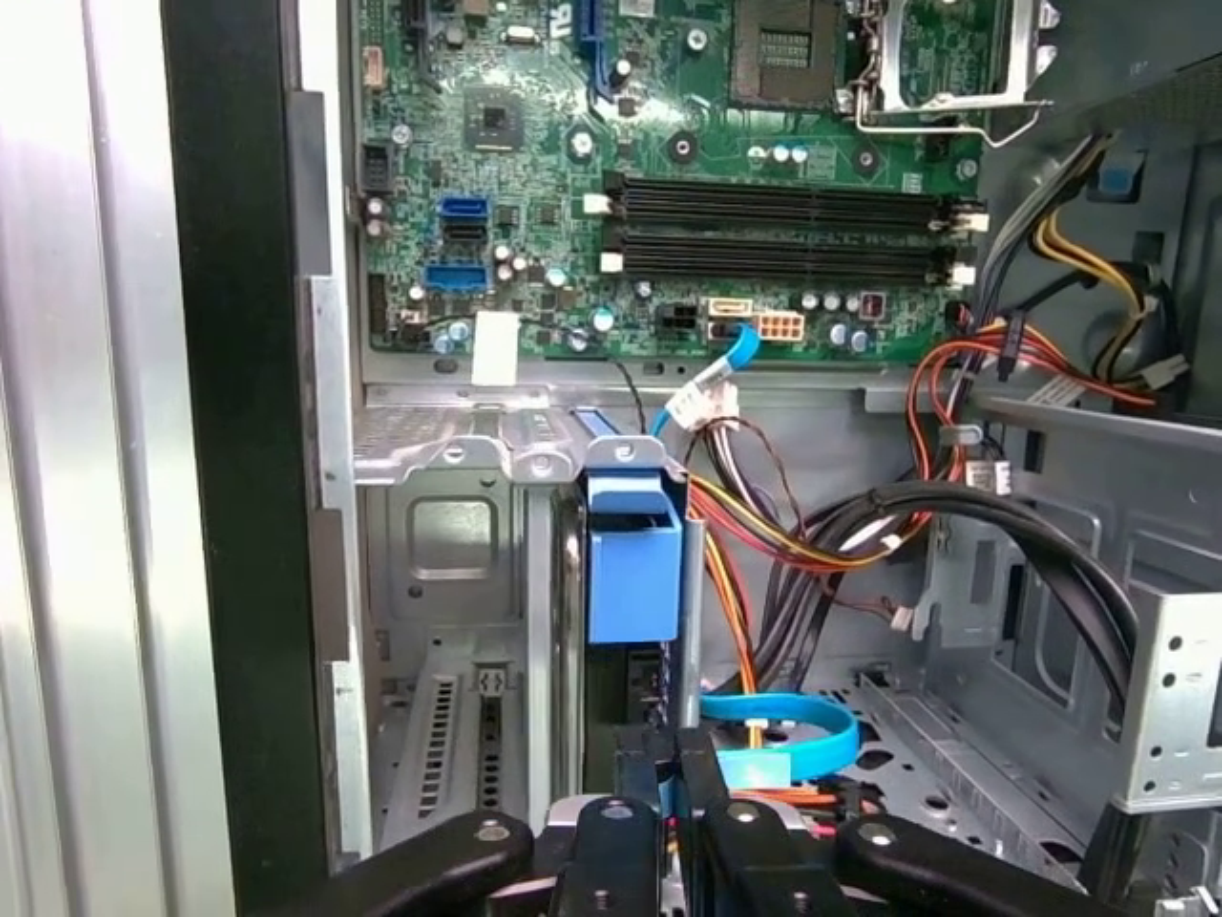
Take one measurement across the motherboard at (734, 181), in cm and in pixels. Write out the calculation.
Real span: about 24.4 cm
Opposite edges: (358, 181), (974, 181)
Span in pixels = 974 - 358 = 616 px
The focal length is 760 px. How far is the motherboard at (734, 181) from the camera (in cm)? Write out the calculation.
Depth = focal length * real span / span in pixels = 760 * 24.4 / 616 = 30.1 cm
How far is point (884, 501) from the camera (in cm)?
28.3
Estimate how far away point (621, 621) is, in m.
0.17
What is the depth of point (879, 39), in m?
0.29
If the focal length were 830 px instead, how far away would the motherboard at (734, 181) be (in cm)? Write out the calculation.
Depth = focal length * real span / span in pixels = 830 * 24.4 / 616 = 32.9 cm
